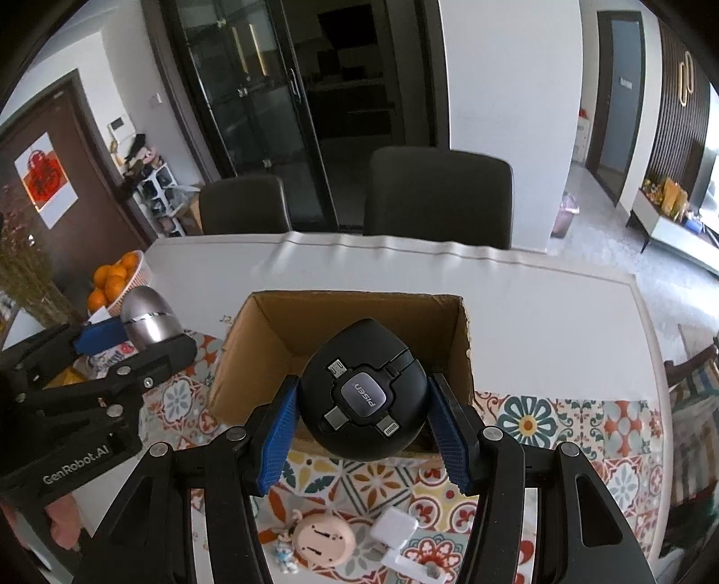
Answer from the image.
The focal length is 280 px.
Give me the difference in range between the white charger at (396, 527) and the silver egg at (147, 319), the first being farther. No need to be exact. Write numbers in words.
twelve centimetres
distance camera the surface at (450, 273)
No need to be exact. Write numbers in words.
forty-eight centimetres
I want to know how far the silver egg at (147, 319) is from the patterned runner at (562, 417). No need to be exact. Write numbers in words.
forty-five centimetres
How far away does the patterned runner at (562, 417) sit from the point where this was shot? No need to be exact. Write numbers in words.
twenty-nine centimetres
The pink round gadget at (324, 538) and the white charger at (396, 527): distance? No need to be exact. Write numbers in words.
eight centimetres
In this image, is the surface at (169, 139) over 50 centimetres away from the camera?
yes
